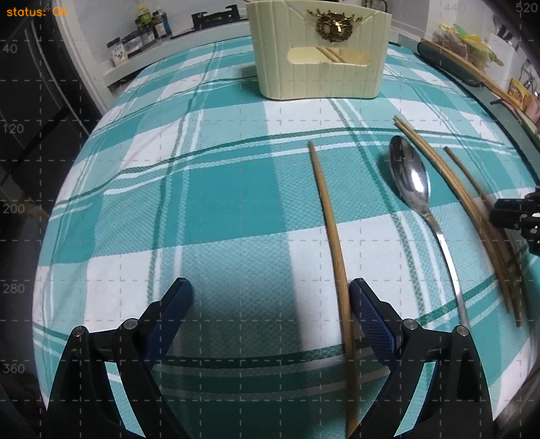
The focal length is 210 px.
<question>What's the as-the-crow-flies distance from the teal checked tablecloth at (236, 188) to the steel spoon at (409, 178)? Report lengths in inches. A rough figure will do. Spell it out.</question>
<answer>Five inches</answer>
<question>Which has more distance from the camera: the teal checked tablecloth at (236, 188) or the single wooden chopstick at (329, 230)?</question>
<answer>The teal checked tablecloth</answer>
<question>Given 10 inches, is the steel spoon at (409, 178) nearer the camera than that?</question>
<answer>Yes</answer>
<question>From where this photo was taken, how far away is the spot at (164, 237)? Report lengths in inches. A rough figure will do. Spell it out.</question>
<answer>Six inches</answer>
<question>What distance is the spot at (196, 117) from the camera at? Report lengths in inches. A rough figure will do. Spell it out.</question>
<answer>Eight inches</answer>
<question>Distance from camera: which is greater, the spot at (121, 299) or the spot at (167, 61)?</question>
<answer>The spot at (167, 61)</answer>
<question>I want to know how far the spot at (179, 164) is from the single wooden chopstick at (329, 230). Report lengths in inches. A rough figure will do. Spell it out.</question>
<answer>Six inches</answer>
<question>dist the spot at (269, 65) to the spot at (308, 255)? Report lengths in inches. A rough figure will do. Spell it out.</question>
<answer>Eight inches</answer>
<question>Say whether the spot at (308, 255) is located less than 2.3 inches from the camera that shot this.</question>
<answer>No</answer>
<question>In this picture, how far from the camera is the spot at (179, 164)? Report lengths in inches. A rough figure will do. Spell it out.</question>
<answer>Seven inches</answer>
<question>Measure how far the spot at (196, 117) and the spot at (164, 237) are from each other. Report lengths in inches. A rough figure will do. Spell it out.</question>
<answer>Six inches</answer>
